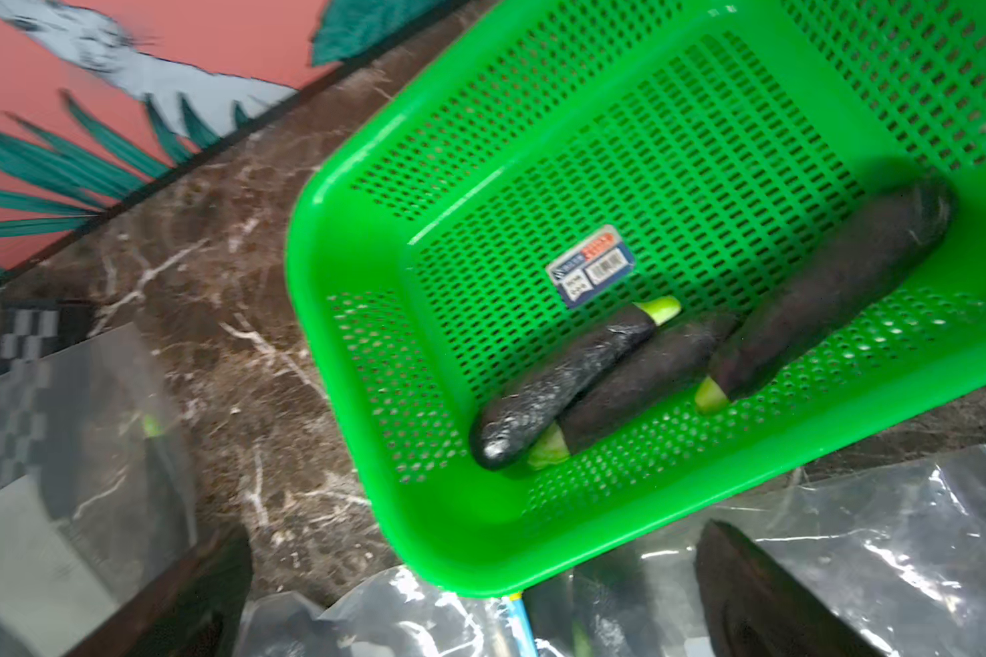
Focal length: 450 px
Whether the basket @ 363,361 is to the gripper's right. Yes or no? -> No.
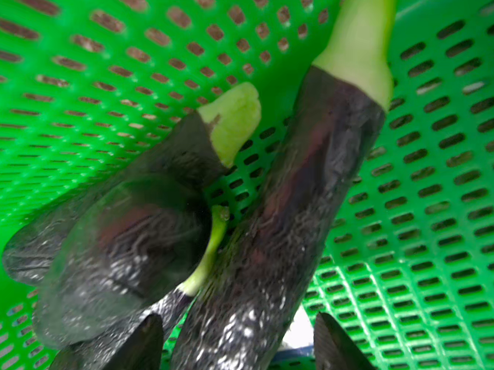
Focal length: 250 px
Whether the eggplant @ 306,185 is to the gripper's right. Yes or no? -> Yes.
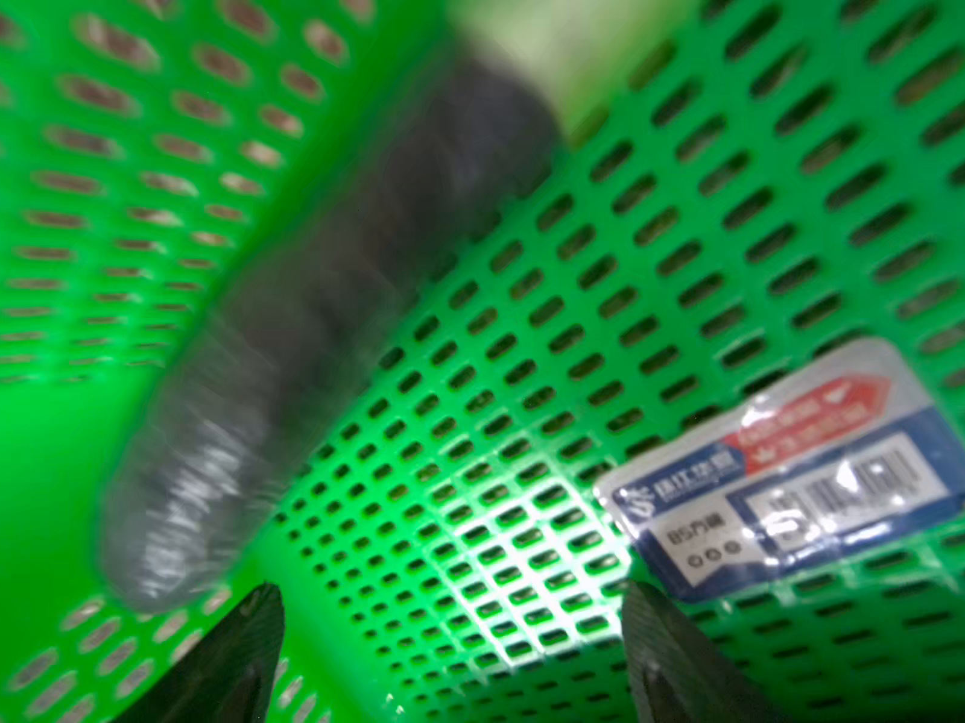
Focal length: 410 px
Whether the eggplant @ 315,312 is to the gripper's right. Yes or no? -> No.
